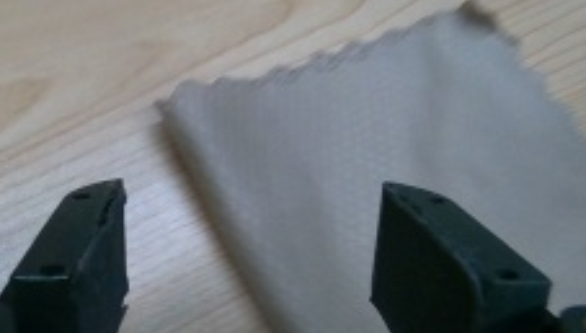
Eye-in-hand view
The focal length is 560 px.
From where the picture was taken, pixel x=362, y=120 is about 168 mm away.
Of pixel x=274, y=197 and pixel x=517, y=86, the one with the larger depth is pixel x=517, y=86.
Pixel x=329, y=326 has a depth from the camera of 133 mm.
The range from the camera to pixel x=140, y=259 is 126 mm.
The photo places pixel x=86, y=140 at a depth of 138 mm.
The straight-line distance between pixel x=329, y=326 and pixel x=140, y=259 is 47 mm.
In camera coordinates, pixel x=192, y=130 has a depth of 149 mm.
